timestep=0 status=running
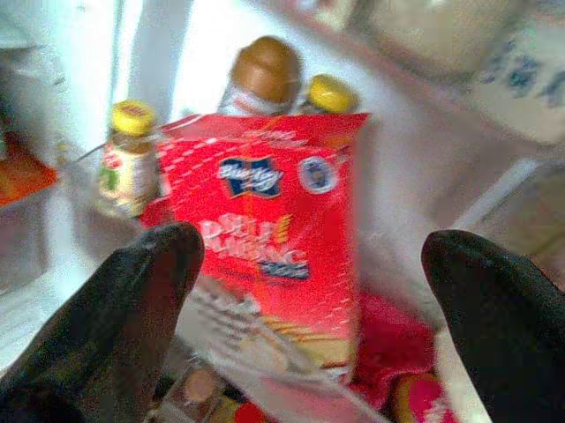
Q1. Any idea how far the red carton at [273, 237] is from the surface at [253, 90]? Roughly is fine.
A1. roughly 4 inches

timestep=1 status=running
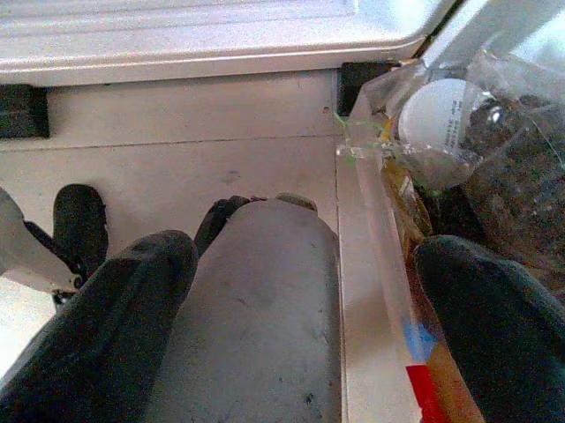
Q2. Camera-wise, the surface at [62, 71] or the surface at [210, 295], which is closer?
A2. the surface at [210, 295]

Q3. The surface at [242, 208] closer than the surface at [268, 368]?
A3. no

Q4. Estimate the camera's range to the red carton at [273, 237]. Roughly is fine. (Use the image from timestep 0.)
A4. roughly 8 inches

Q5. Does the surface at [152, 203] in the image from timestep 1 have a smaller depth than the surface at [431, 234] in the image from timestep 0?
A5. no

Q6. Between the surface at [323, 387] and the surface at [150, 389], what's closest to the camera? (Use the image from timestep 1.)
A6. the surface at [150, 389]

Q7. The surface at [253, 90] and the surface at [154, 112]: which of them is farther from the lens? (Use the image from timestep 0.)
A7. the surface at [154, 112]

